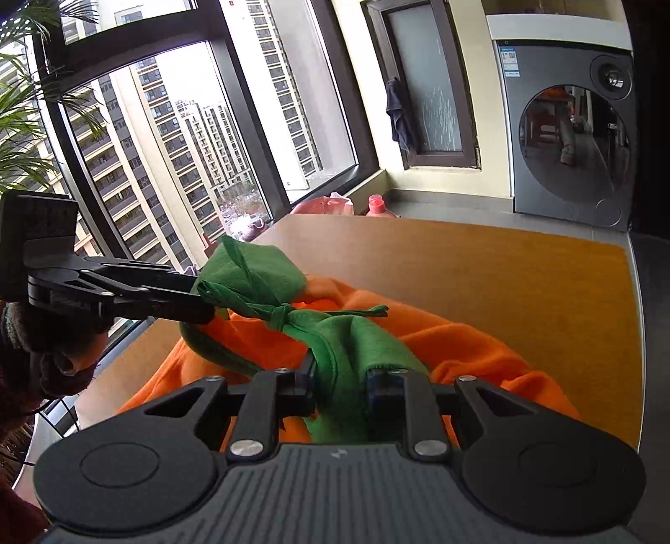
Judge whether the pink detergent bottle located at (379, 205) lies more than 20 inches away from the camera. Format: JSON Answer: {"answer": true}
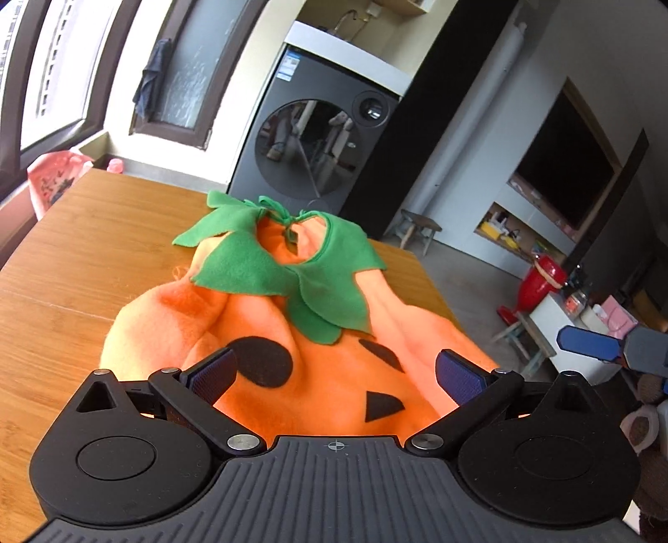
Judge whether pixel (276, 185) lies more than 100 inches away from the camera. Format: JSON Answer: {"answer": false}
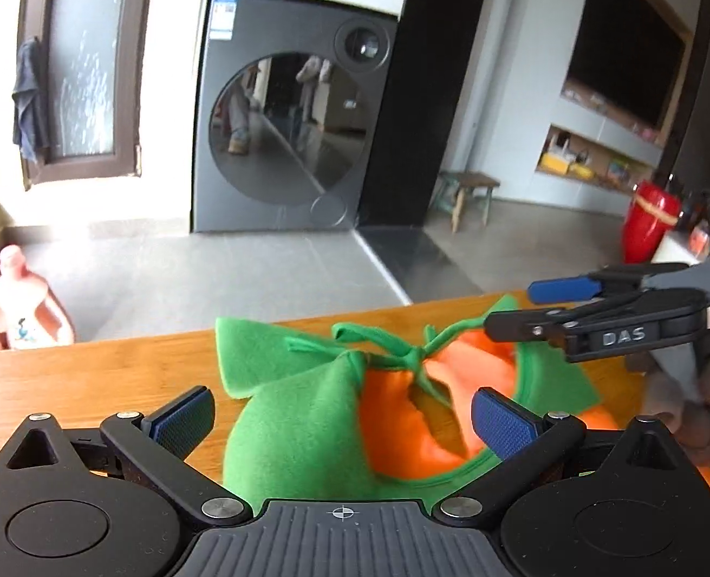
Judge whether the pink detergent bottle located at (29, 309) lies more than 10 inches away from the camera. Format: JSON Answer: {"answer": true}
